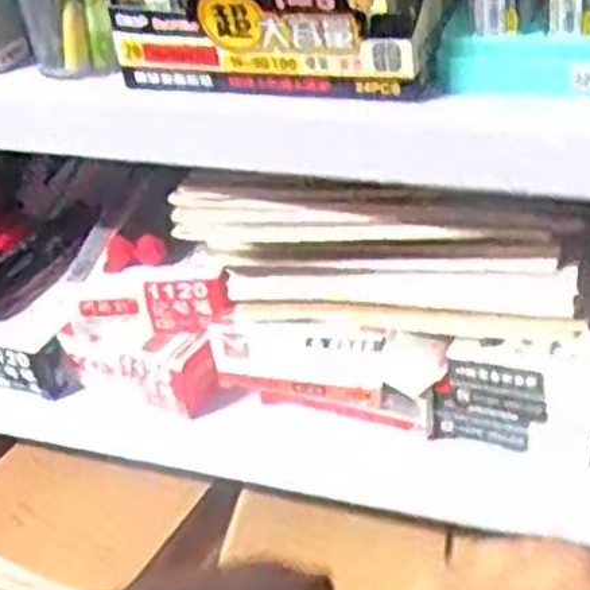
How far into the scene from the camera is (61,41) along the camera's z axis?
0.453 metres

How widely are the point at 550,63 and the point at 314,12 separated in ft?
0.318

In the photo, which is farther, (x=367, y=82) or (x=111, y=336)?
(x=111, y=336)

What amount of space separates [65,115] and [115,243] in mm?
115

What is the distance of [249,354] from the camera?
0.531 m

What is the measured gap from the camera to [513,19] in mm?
376

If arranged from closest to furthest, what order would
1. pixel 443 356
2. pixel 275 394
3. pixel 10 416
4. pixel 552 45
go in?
pixel 552 45 → pixel 443 356 → pixel 275 394 → pixel 10 416

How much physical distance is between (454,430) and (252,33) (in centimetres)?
24.2

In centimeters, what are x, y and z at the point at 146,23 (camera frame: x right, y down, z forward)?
(-6.4, -11.8, 41.3)

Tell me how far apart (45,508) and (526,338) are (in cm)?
41.8

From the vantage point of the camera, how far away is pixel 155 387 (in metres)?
0.560

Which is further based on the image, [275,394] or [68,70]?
[275,394]

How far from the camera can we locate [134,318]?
56.0cm

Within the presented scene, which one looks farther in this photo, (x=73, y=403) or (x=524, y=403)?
(x=73, y=403)

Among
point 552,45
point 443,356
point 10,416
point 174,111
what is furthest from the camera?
point 10,416

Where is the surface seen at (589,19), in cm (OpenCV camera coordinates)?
(11.5, -10.8, 36.5)

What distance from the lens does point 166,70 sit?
419 mm

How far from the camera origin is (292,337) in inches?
20.24

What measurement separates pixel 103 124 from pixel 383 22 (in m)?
0.152

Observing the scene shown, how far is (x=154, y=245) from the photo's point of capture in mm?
551

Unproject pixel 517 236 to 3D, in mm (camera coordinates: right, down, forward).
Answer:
(106, -28, 451)

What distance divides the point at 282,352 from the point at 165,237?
0.096 meters

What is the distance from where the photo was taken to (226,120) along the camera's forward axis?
17.38 inches
